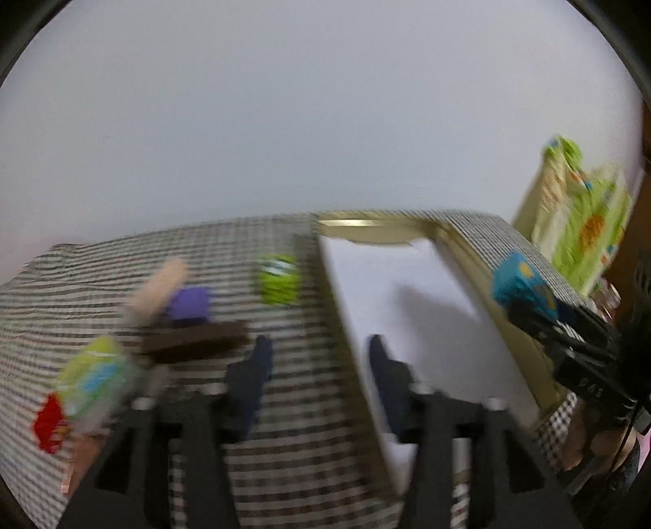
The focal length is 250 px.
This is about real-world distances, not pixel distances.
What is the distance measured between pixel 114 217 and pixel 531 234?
951 millimetres

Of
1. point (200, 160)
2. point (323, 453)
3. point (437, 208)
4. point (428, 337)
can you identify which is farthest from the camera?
point (437, 208)

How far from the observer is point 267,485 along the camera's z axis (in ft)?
0.382

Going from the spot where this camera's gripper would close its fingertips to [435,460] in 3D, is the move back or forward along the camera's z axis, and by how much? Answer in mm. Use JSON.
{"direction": "back", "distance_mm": 80}

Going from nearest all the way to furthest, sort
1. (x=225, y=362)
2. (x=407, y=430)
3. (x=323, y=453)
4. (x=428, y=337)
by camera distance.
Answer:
(x=407, y=430)
(x=323, y=453)
(x=225, y=362)
(x=428, y=337)

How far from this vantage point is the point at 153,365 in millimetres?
165

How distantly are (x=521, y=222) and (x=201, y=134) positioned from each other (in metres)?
0.803

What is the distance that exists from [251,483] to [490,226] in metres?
0.594

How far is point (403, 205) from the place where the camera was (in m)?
0.440

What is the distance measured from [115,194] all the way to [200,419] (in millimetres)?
386

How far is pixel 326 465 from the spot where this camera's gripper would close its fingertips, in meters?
0.094

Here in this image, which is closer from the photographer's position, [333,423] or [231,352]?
[333,423]

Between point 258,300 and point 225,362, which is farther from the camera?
point 258,300

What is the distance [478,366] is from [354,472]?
15.2cm

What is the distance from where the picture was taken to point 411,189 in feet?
1.371

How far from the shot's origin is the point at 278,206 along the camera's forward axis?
37.8 cm

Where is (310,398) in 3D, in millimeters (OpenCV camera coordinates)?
(-7, 92, 171)

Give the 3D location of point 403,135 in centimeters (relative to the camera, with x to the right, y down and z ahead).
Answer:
(13.5, -22.5, 34.0)

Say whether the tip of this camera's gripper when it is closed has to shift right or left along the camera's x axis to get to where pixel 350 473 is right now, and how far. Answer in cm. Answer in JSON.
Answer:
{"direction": "right", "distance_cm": 2.1}

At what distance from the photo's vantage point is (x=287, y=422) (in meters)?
0.154

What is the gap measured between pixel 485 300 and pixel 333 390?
8.20 inches

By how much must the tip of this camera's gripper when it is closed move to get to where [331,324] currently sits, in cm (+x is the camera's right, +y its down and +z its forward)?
(1.1, 0.8, 8.5)

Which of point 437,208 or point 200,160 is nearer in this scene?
point 200,160

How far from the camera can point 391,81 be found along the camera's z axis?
10.76 inches

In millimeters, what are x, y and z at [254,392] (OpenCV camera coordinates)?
(-25, 45, 85)

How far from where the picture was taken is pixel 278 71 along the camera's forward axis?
23.8cm

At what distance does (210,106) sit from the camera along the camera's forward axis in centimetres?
24.8
